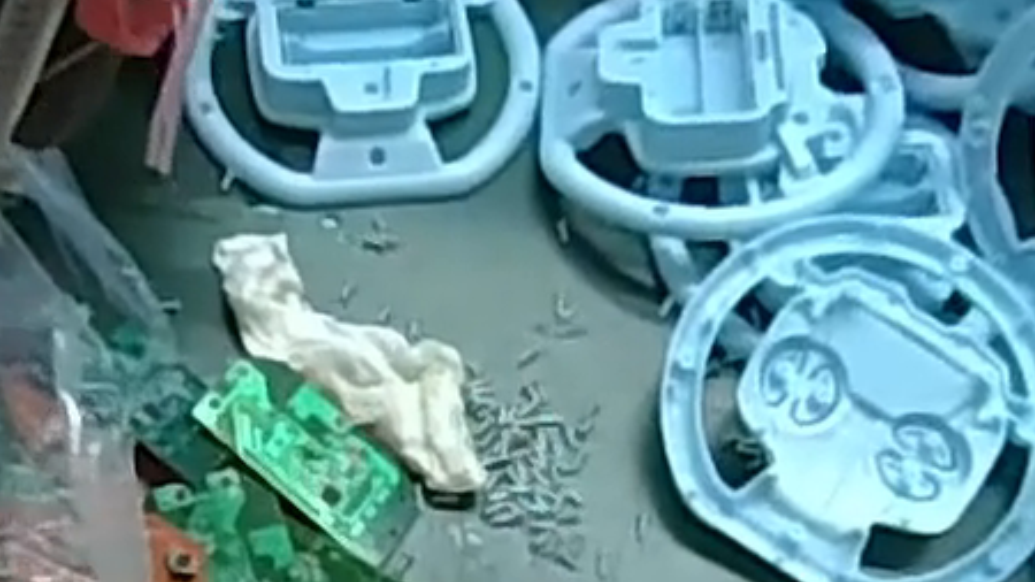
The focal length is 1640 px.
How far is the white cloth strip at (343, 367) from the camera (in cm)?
43.6
